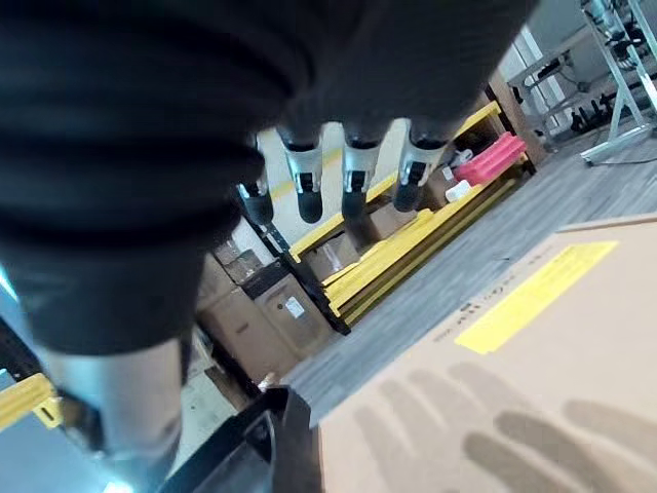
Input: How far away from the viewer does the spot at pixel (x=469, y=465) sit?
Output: About 143 millimeters
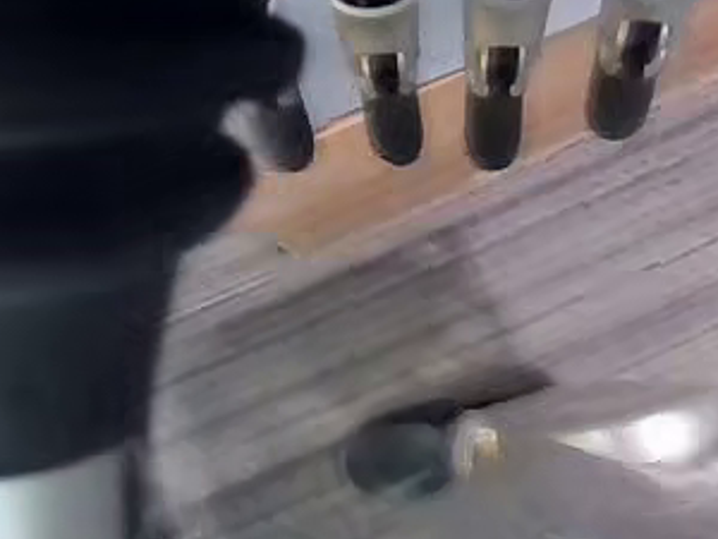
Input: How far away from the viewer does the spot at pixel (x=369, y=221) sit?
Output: About 591 millimeters
